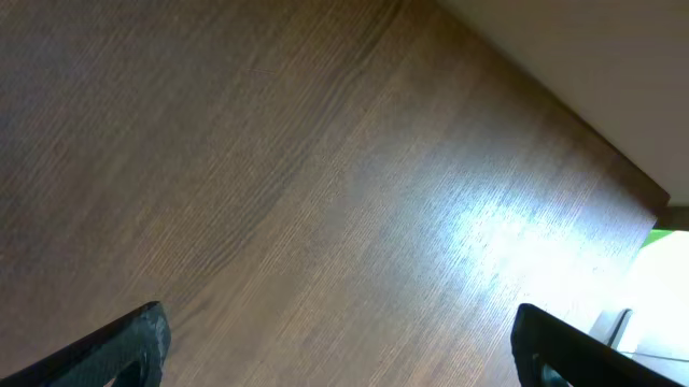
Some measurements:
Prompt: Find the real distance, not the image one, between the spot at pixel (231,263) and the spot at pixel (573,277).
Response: 374 mm

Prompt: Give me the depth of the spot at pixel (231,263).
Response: 333 mm

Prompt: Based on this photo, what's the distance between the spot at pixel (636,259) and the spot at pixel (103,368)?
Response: 520 mm

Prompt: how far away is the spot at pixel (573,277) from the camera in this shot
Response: 393 mm

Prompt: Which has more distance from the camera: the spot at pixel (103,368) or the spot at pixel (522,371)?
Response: The spot at pixel (522,371)

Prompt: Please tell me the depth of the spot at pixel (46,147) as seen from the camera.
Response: 304 mm

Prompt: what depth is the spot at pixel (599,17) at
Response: 279 mm

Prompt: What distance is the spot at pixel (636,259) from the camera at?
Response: 406 mm

